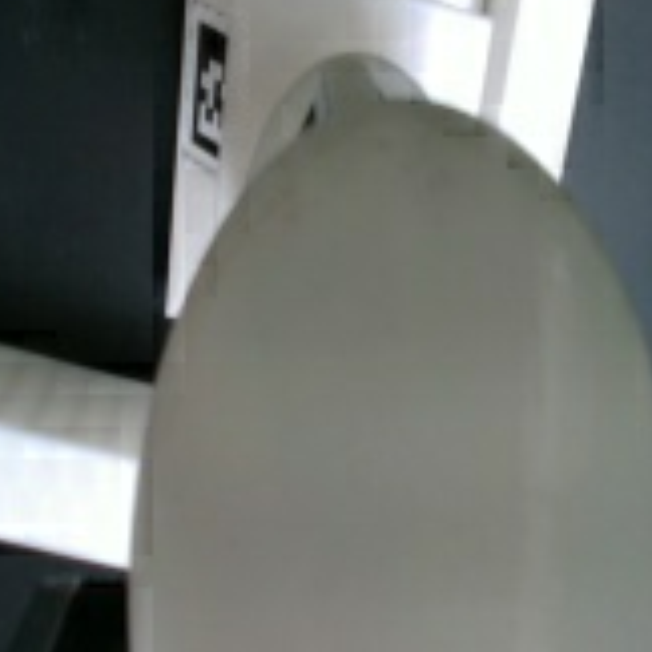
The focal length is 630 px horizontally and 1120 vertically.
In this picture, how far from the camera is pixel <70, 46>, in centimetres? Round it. Roughly 19 cm
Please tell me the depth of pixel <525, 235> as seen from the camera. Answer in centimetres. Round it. Roughly 8 cm
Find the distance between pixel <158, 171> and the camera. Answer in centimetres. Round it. Roughly 20 cm
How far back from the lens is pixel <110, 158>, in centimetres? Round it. Roughly 20 cm
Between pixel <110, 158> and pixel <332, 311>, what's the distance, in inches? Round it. Roughly 6 in
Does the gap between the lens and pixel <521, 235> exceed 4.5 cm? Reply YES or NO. YES
